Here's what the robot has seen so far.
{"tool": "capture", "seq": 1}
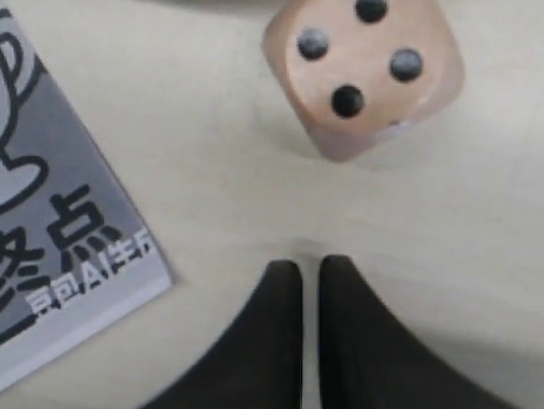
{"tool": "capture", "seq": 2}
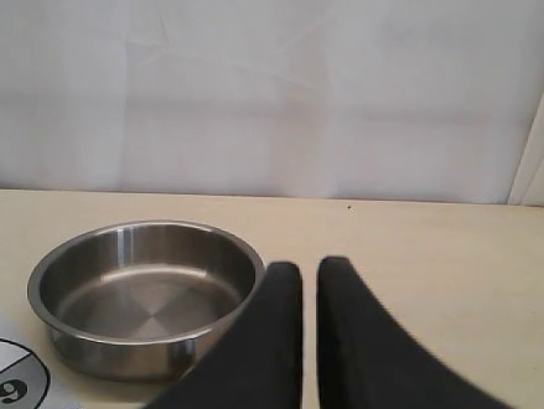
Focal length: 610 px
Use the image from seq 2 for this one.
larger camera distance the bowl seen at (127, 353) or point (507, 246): Point (507, 246).
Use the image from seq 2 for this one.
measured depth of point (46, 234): 633mm.
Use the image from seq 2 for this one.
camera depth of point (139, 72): 678mm.
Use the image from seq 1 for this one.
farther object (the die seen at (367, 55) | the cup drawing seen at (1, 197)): The cup drawing.
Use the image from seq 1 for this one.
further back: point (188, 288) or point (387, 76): Point (188, 288).
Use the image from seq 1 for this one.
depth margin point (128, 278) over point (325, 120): 37mm.
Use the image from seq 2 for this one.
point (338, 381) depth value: 85mm.
